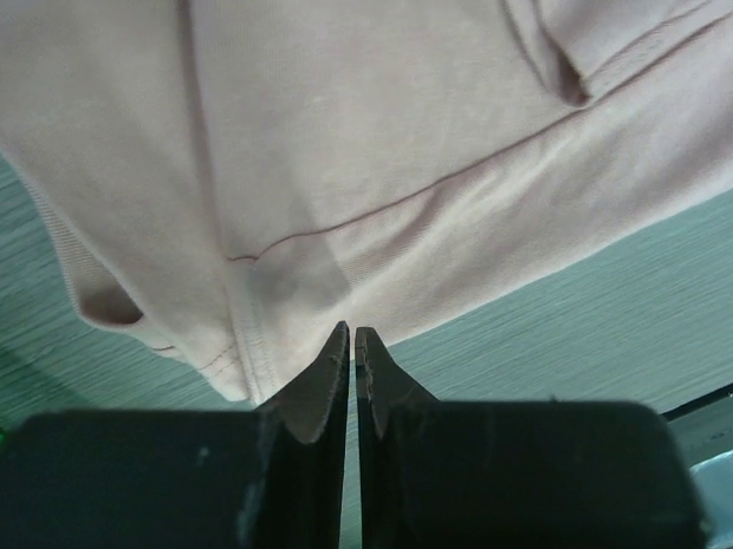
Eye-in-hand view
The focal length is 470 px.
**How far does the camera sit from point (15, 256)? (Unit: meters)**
Approx. 0.132 m.

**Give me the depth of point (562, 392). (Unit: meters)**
Approx. 0.267 m.

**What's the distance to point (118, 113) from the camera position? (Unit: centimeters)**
Approx. 11.0 cm.

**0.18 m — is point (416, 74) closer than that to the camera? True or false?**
True.

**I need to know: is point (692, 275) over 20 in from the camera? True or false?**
False.

